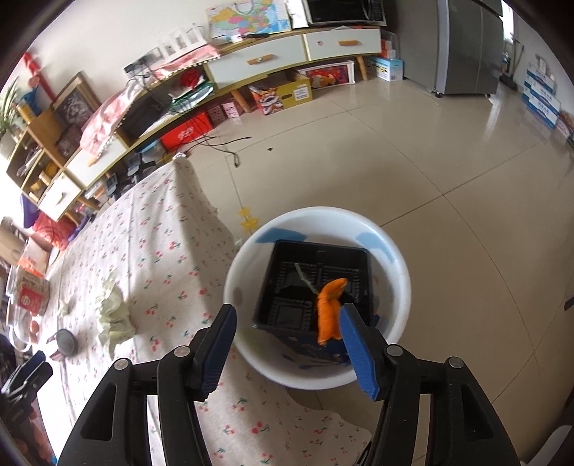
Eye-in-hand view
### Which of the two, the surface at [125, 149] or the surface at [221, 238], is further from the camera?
The surface at [125, 149].

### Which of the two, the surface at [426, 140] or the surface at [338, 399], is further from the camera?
The surface at [426, 140].

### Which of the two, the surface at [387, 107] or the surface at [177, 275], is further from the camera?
The surface at [387, 107].

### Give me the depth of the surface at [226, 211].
Roughly 70.1 cm.

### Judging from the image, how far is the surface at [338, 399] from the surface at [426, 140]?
Roughly 93.0 cm.

